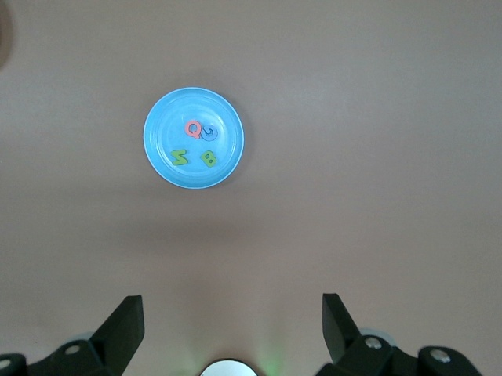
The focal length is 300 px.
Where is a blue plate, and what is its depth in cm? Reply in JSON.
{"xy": [194, 133], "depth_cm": 61.0}
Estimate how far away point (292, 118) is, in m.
0.609
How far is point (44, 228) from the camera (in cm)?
66.1
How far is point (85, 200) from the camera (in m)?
0.648
